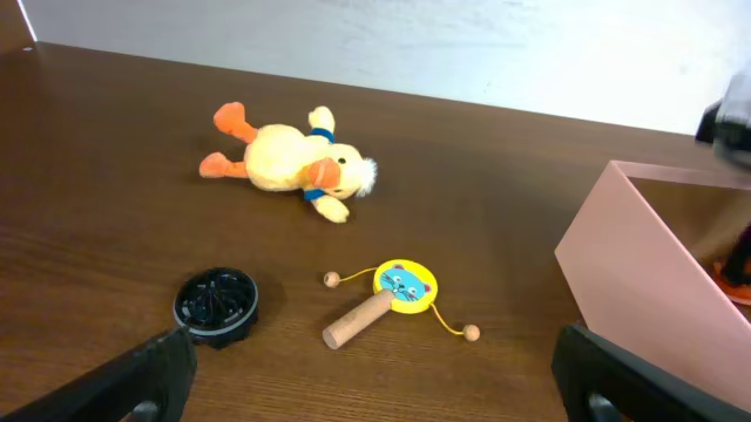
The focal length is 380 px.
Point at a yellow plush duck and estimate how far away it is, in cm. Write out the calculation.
Location: (293, 162)
Edges: (216, 125), (374, 180)
Size in pixels = √((374 - 216)² + (180 - 125)²) = 167 px
True size ≈ 15.3 cm
Distance = focal length · true size / size in pixels = 380 · 15.3 / 167 = 34.8 cm
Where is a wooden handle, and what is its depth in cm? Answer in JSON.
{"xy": [350, 324], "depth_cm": 25.1}
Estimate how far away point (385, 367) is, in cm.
24.7
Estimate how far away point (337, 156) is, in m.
0.341
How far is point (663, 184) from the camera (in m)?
0.281
